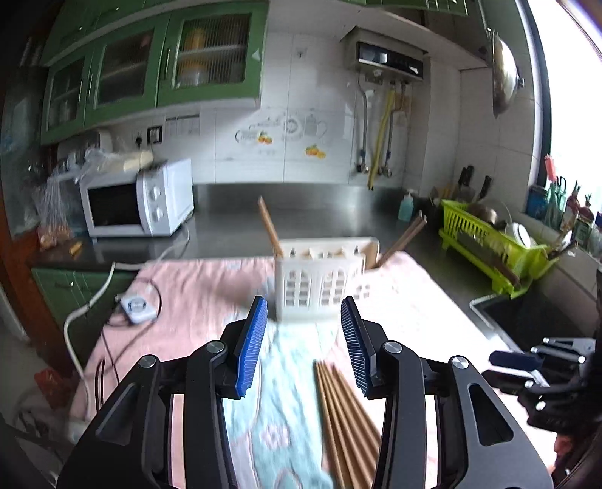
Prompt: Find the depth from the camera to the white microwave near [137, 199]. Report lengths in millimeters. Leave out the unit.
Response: 648

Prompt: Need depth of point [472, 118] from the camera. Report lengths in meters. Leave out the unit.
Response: 0.807

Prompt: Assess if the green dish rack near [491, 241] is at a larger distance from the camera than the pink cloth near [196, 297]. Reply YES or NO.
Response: YES

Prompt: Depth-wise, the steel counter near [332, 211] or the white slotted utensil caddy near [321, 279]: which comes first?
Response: white slotted utensil caddy

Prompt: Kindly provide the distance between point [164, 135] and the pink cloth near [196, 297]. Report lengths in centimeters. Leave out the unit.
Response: 87.0

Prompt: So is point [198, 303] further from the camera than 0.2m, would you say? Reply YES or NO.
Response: YES

